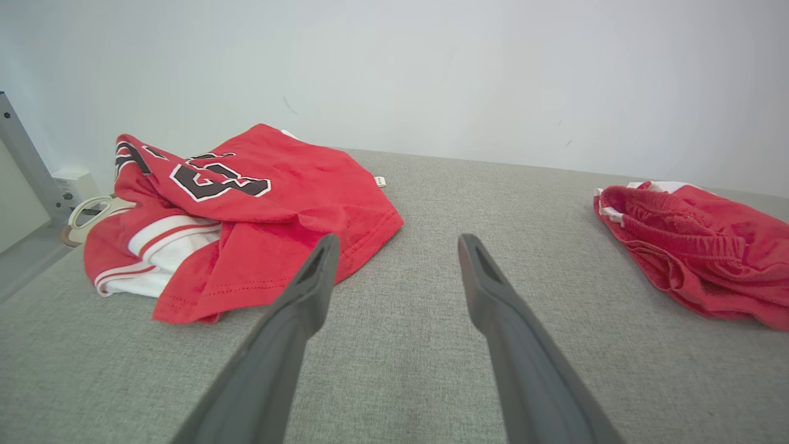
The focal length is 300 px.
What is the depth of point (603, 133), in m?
0.57
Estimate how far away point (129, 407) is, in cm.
15.0
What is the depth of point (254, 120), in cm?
61.2
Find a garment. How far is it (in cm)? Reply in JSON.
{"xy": [239, 205], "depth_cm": 22.7}
